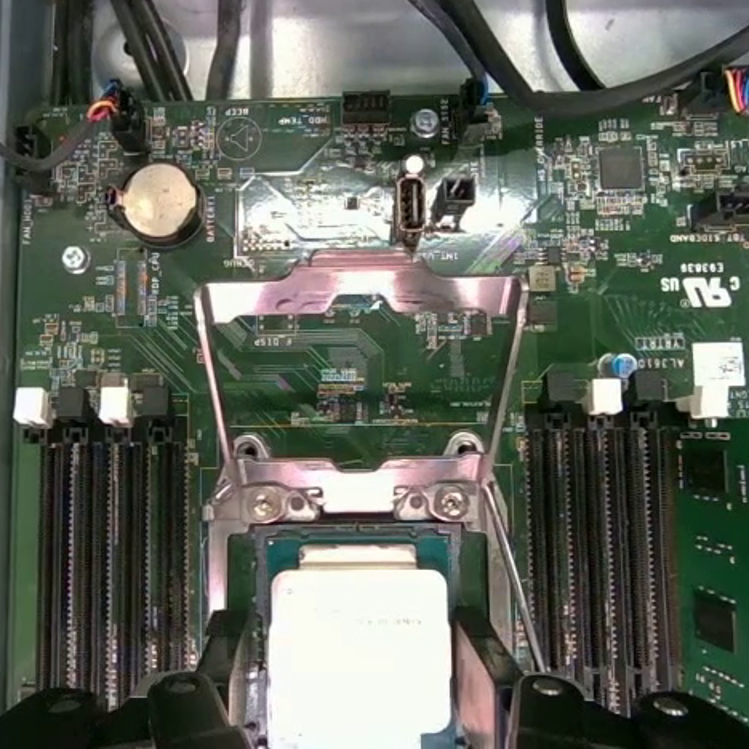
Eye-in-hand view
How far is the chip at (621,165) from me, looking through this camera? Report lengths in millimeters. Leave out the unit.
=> 168
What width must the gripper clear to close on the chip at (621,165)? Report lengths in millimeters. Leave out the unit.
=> 11
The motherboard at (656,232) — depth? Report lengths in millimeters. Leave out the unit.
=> 167
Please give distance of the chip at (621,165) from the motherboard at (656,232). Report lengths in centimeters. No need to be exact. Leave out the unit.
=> 2
